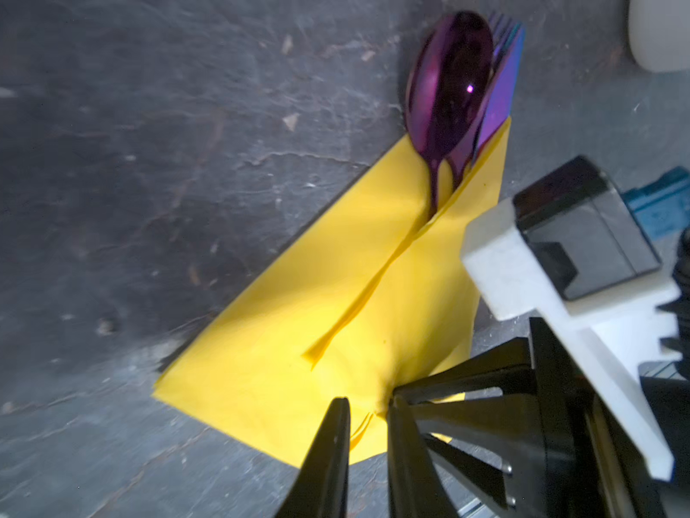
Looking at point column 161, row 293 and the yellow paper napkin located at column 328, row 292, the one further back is the yellow paper napkin located at column 328, row 292.
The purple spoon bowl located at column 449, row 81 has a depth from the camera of 0.116 metres.
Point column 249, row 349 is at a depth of 0.127 metres.
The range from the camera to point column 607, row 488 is 0.088 metres.
